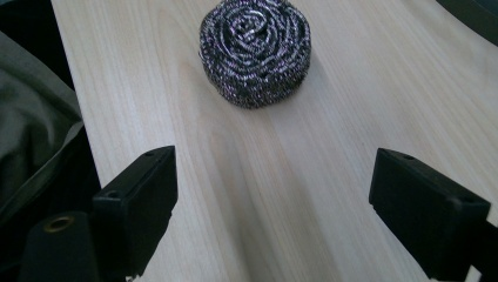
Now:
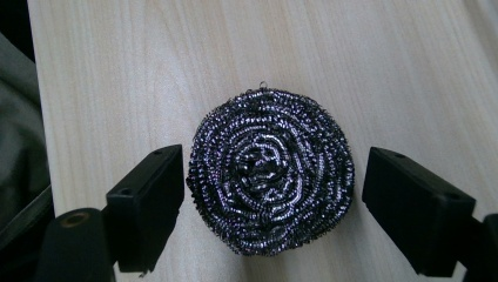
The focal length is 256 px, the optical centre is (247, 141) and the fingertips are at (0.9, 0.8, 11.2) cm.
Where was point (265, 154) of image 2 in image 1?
[251, 20]
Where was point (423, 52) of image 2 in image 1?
out of view
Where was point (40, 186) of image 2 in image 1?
[44, 159]
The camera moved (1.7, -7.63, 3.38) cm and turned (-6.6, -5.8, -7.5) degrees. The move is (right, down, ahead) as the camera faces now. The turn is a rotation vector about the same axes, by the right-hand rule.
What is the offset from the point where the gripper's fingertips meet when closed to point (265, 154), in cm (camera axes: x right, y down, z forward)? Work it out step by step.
In image 1: (251, 20)
Lens distortion: small
Corrected for the turn = (251, 20) rotated by (6.6, 5.8, 7.5) degrees = (297, -16)
Shift in y = -16 − 154 = -170 px
Pixels from centre = -16 − 141 = -157 px
Depth = (focal length × move down − pixels from centre × move ahead) / shift = (256 × (-7.63) − (-157) × 3.38) / (-170) = (-1953.28 − (-530.66)) / (-170) = -1422.62 / (-170) = 8.4 cm
Right of the camera = (x − centre x) × depth / focal length = (265 − 247) × 8.4 / 256 = 0.6 cm
Down from the camera = (y − centre y) × depth / focal length = (154 − 141) × 8.4 / 256 = 0.4 cm
From the fingertips = (right, down, depth) − fingertips = (0.6, 0.4, 8.4) − (0.9, 0.8, 11.2) = (-0.3, -0.4, -2.8) cm
Is that point where the fingertips would close? maybe
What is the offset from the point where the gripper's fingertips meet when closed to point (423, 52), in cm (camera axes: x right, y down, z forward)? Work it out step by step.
In image 1: out of view, so can't triangulate
Depth ≈ 11.9 cm
Right of the camera = (x − centre x) × depth / focal length = (423 − 247) × 11.9 / 256 = 8.2 cm
Down from the camera = (y − centre y) × depth / focal length = (52 − 141) × 11.9 / 256 = -4.1 cm
From the fingertips = (right, down, depth) − fingertips = (8.2, -4.1, 11.9) − (0.9, 0.8, 11.2) = (7.3, -4.9, 0.7) cm
Is that point where the fingertips would close? no
